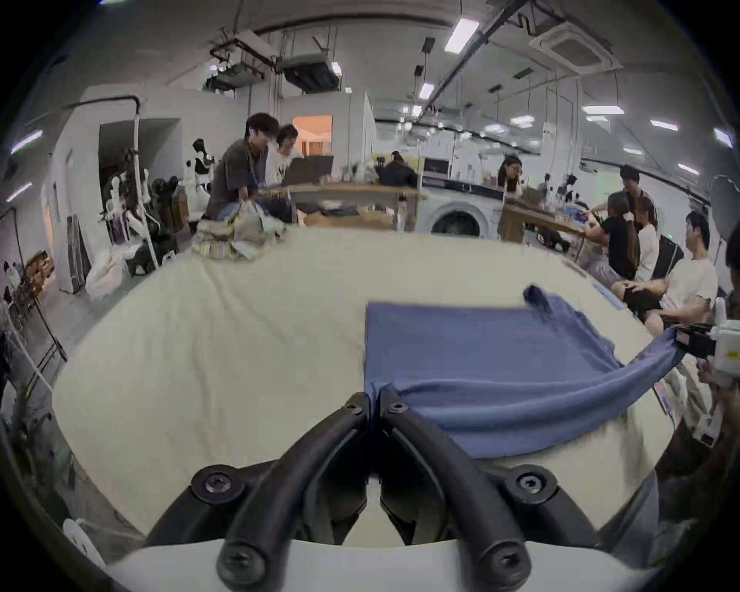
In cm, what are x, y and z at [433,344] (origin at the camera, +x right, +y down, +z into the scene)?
(11.2, 8.5, 37.2)

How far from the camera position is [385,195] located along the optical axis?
1.307 m

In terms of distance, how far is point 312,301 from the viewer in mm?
459

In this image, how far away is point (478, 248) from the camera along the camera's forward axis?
2.860 feet

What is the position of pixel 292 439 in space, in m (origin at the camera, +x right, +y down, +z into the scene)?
(-0.094, 0.173, 0.218)

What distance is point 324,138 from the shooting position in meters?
4.912

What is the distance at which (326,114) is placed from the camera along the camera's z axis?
4.391m

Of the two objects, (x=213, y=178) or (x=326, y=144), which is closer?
(x=213, y=178)

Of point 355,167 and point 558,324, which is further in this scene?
point 355,167

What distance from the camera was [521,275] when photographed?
66.2cm

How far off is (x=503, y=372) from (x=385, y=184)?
51.43 inches

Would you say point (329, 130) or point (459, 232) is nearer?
point (459, 232)

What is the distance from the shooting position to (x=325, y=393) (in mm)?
280

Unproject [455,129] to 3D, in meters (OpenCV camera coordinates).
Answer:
(2.982, -5.850, 5.834)

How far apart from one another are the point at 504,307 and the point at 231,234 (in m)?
0.866

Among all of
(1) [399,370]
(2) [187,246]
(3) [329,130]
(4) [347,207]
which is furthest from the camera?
(3) [329,130]

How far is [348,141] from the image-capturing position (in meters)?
4.850

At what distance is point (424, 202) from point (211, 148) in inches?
197.46

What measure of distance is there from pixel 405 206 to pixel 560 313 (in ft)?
3.933

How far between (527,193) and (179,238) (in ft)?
15.286

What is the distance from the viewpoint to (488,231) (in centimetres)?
131.7

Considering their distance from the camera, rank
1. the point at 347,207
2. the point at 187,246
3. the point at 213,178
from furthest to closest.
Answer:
the point at 187,246 → the point at 347,207 → the point at 213,178

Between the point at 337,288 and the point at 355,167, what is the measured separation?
1131 millimetres
